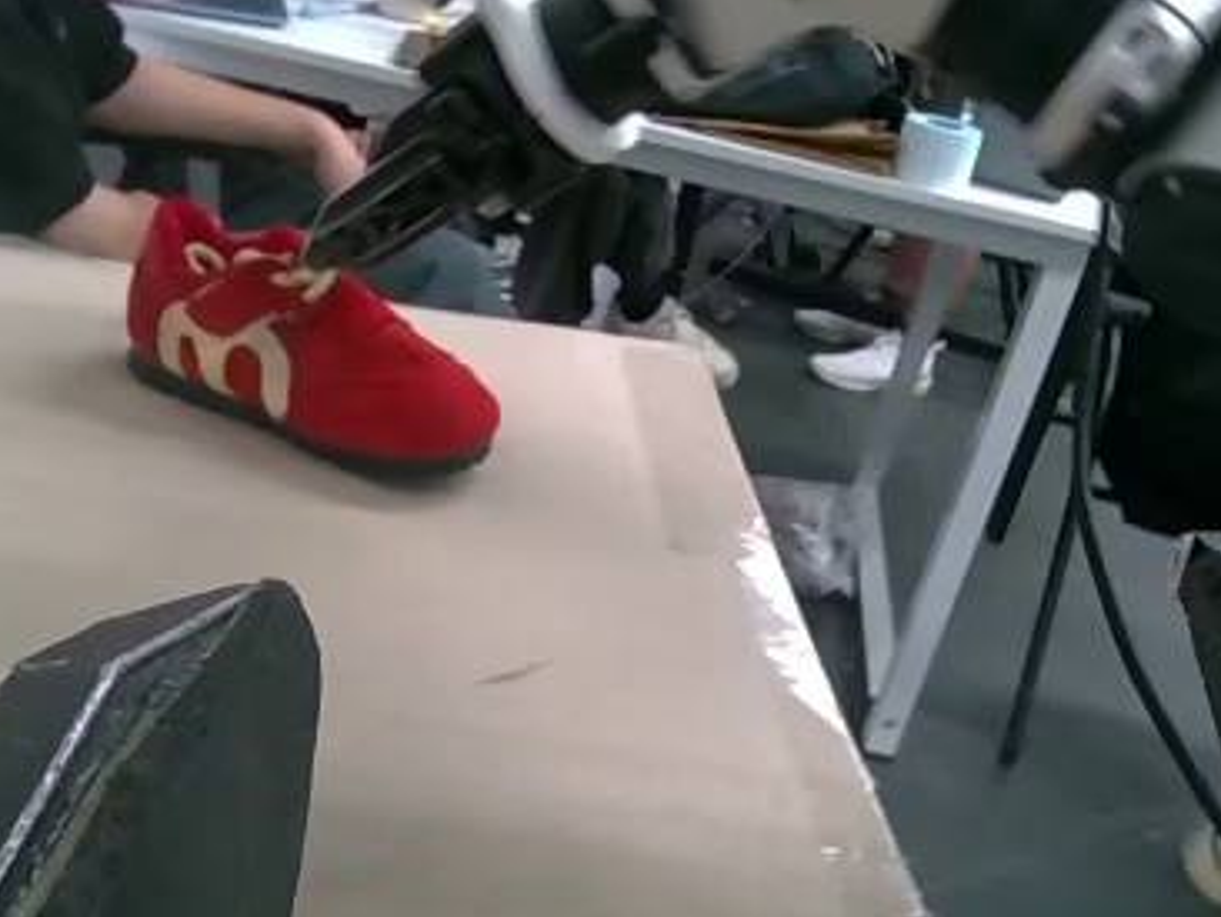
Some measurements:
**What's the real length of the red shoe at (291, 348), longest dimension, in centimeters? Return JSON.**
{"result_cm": 14.7}

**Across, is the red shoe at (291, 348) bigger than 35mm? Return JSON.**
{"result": true}

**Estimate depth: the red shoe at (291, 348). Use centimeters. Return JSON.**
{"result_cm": 48.2}

